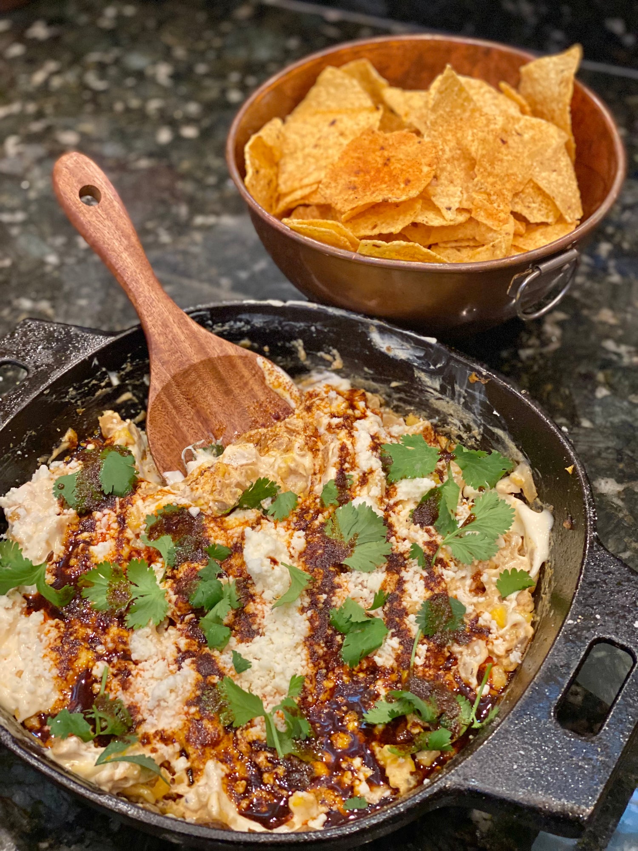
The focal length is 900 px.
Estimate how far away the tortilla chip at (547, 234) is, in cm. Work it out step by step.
Edges: (512, 247), (573, 223)
Actual span ≈ 4.0 cm
Apparent span = √((573 − 512)² + (247 − 223)²) = 66 px
Distance = focal length × actual span / apparent span = 900 × 4.0 / 66 = 54.5 cm
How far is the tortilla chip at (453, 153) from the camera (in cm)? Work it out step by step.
Edges: (455, 72), (444, 218)
Actual span ≈ 8.9 cm
Apparent span = √((455 − 444)² + (218 − 72)²) = 146 px
Distance = focal length × actual span / apparent span = 900 × 8.9 / 146 = 54.9 cm
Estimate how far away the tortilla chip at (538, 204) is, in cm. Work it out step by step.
Edges: (520, 190), (554, 222)
Actual span ≈ 2.8 cm
Apparent span = √((554 − 520)² + (222 − 190)²) = 47 px
Distance = focal length × actual span / apparent span = 900 × 2.8 / 47 = 53.6 cm
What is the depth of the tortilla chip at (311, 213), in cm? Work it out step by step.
Edges: (291, 211), (341, 214)
Actual span ≈ 3.1 cm
Apparent span = √((341 − 291)² + (214 − 211)²) = 50 px
Distance = focal length × actual span / apparent span = 900 × 3.1 / 50 = 55.8 cm
